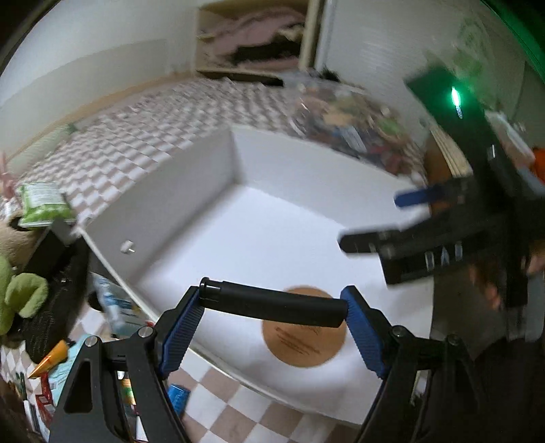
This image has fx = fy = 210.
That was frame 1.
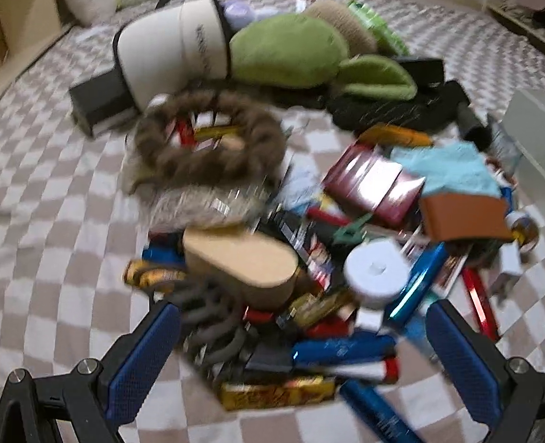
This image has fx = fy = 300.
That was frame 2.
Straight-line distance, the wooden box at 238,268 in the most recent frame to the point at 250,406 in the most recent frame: 4 inches.
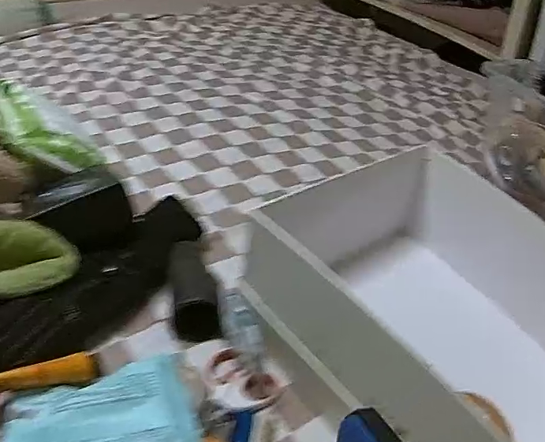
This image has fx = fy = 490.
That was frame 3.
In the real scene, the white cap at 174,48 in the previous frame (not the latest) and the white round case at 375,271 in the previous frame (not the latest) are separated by 14 inches, point to point.
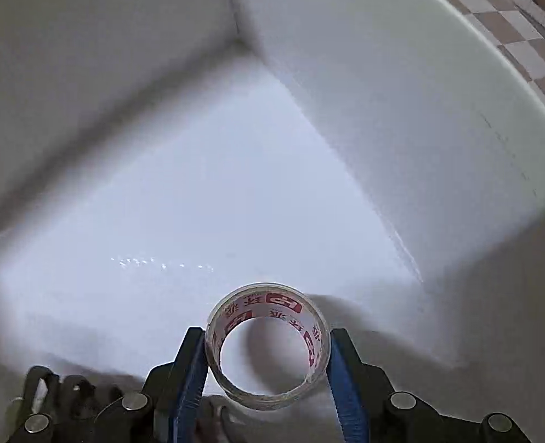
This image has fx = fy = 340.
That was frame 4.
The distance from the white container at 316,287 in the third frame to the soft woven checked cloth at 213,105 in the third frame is 20 inches.
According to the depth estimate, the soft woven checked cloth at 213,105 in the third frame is 30 inches from the camera.
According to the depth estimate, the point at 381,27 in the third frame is 56 inches from the camera.
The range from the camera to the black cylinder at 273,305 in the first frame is 4 inches.
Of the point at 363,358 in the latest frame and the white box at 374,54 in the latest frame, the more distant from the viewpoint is the point at 363,358 in the latest frame.
